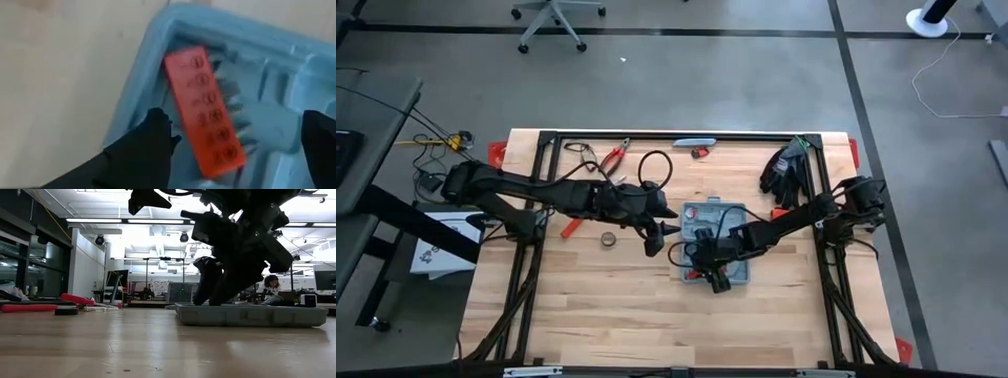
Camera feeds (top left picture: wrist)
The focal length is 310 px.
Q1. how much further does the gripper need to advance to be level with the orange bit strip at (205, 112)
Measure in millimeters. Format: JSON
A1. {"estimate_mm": 14}

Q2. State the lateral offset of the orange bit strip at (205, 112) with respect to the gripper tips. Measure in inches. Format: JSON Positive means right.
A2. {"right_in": -0.5}

